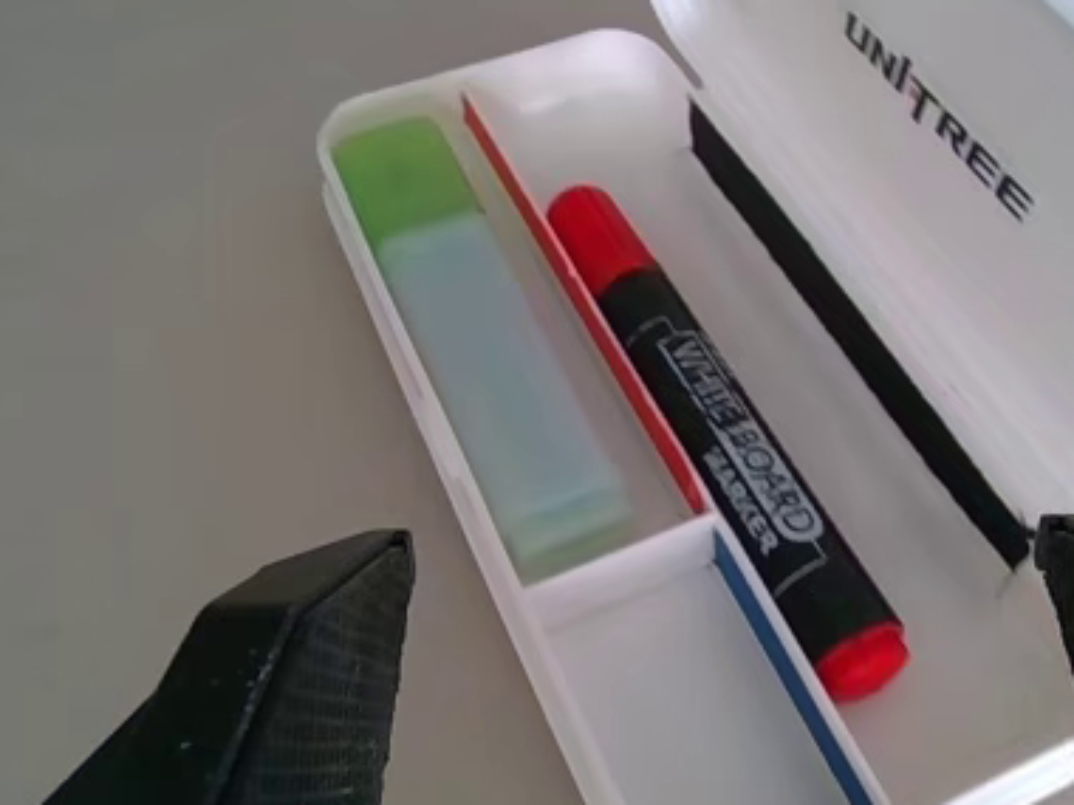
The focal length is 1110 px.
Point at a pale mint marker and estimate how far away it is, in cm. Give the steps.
Pixel: (552, 490)
Edge pixels: (428, 367), (533, 318)
Apparent size = √((533 - 428)² + (367 - 318)²) = 116 px
Real size ≈ 2.3 cm
Depth = focal length · real size / apparent size = 1110 · 2.3 / 116 = 22.0 cm
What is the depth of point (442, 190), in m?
0.241
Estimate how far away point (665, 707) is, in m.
0.195
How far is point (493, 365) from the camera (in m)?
0.218
